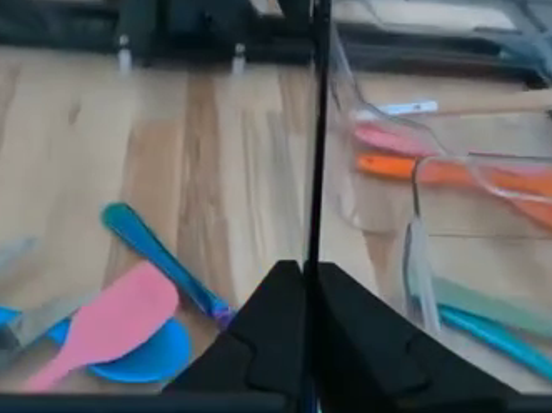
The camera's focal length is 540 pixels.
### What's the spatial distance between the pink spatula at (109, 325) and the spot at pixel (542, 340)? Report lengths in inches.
10.5

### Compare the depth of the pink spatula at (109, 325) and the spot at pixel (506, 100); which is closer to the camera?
pink spatula at (109, 325)

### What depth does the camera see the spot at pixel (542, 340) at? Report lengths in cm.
35.2

